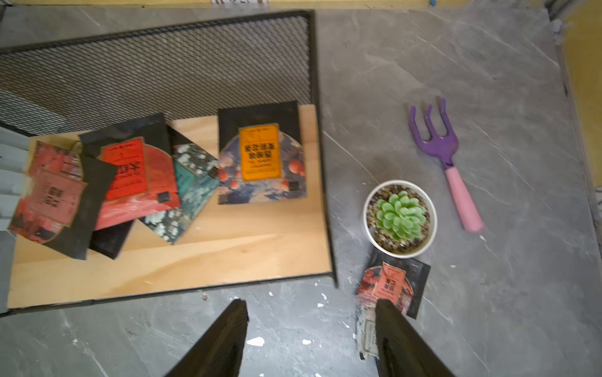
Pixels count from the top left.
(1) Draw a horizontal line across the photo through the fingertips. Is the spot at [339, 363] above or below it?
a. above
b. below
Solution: b. below
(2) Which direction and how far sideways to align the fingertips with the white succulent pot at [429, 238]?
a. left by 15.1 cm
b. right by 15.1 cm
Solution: b. right by 15.1 cm
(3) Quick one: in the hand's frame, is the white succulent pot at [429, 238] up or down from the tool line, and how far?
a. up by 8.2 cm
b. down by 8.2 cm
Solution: b. down by 8.2 cm
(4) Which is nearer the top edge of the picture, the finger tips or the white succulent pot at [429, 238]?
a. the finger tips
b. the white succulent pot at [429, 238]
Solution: b. the white succulent pot at [429, 238]
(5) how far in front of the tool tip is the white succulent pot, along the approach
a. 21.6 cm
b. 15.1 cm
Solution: b. 15.1 cm
